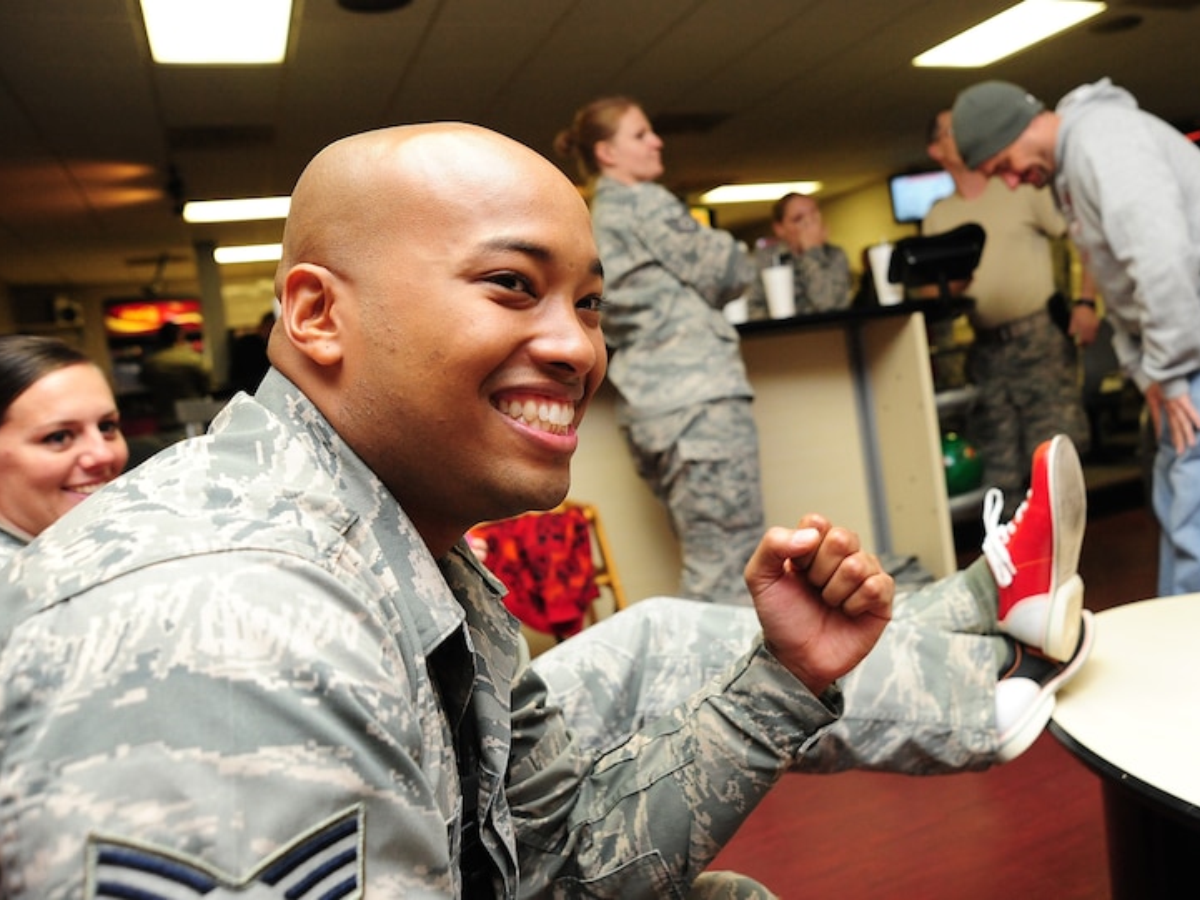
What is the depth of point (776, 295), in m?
3.131
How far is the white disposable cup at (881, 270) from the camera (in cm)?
336.5
